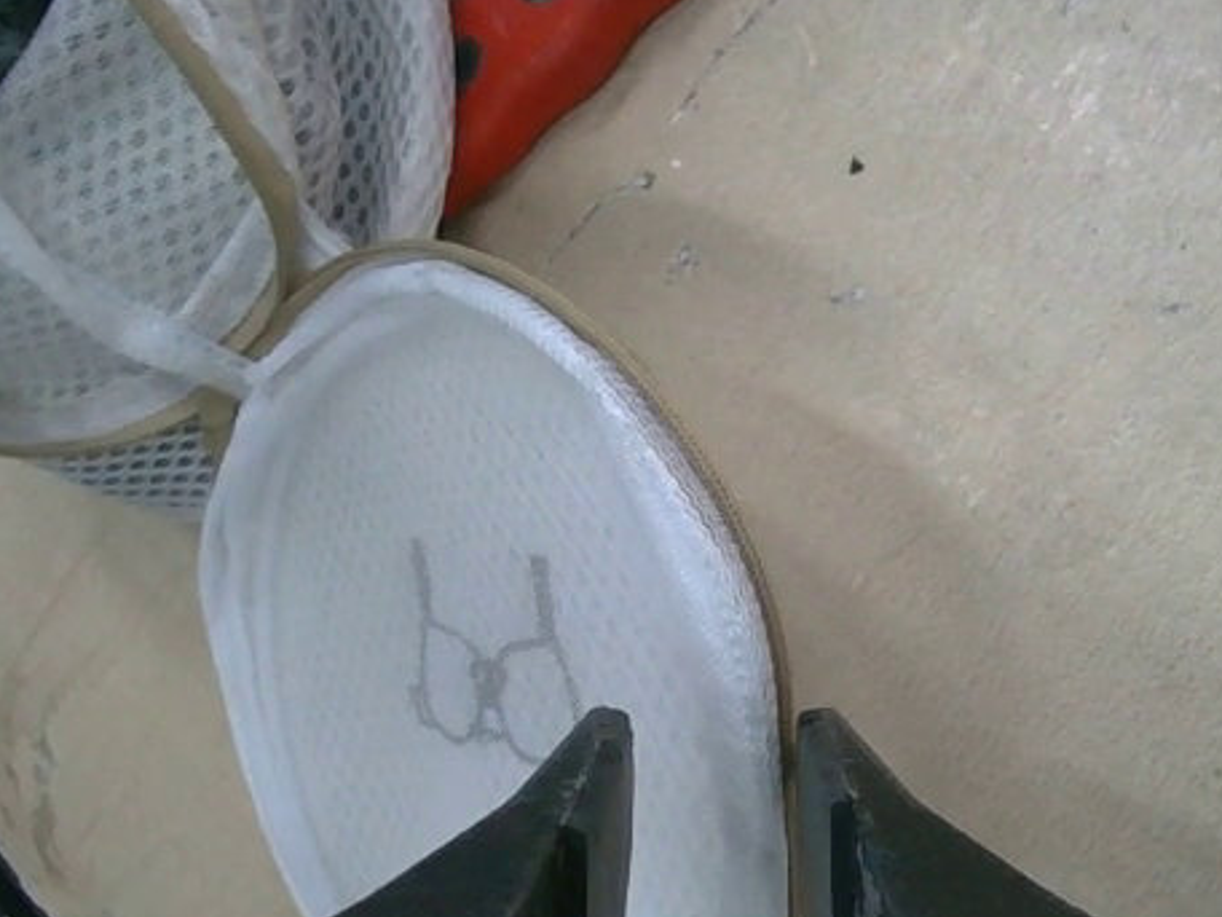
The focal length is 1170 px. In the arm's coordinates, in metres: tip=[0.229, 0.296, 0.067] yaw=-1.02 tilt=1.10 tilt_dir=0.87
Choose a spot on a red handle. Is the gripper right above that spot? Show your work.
Red handle: pixel (545, 41)
Spot straight below the gripper: (728, 730)
Gap right in the image ≈ -0.061 m
Gap up in the image ≈ 0.135 m
Image right, in the arm's axes = (cos(yaw), sin(yaw)) = (cos(-1.02), sin(-1.02)) = (0.523, -0.852)
Image up, in the arm's axes = (-sin(yaw), cos(yaw)) = (0.852, 0.523)
Move = gap right × image right + gap up × image up = -0.061 × (0.523, -0.852) + 0.135 × (0.852, 0.523) = (0.083, 0.123) m
New position = tip + move = (0.229, 0.296) + (0.083, 0.123) = (0.312, 0.419) m
Distance to move = √(0.083² + 0.123²) = 0.148 m
Lined up (within 0.02 m)? 0.148 ≥ 0.02, so no
